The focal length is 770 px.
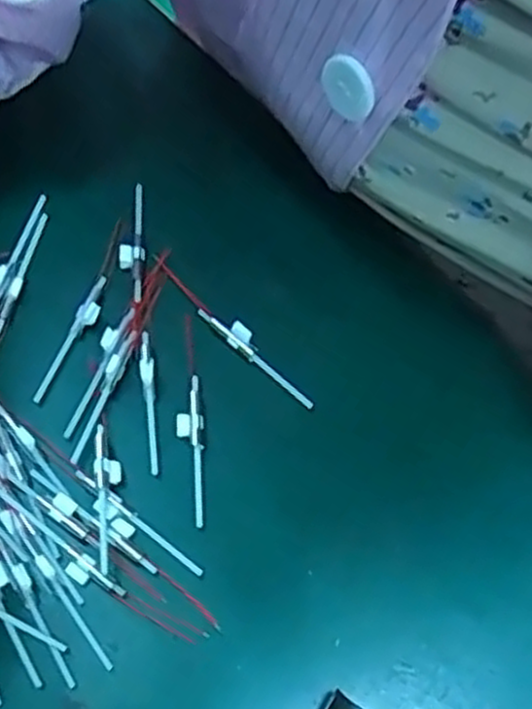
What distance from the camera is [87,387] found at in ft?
0.982

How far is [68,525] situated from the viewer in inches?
10.53

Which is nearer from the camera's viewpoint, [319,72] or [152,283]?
[319,72]

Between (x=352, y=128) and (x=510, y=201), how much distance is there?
0.183ft

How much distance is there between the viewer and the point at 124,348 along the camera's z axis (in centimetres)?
30.6

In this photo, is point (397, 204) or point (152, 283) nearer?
point (397, 204)

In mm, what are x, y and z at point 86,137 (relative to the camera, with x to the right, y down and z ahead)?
(-81, -94, 362)

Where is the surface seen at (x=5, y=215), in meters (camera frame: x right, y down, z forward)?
(-0.111, -0.057, 0.335)

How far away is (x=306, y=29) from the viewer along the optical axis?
0.843ft

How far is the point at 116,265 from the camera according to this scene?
32.5cm

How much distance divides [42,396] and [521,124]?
0.616 feet

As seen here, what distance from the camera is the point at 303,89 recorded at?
277mm

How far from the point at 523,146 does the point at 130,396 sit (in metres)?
0.156

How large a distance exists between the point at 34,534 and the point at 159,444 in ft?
0.187

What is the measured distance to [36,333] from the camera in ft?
1.017

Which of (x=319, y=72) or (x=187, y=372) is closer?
(x=319, y=72)

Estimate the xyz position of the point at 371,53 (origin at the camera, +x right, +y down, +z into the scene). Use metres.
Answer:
(0.030, -0.085, 0.247)

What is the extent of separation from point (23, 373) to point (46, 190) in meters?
0.088

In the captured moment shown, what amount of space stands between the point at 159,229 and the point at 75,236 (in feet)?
0.118

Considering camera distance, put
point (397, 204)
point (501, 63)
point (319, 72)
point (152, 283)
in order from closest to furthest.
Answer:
point (501, 63) < point (319, 72) < point (397, 204) < point (152, 283)

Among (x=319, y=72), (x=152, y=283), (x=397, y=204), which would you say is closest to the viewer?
(x=319, y=72)

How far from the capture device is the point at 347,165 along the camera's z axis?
288 mm

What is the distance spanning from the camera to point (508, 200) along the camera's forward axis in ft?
0.866
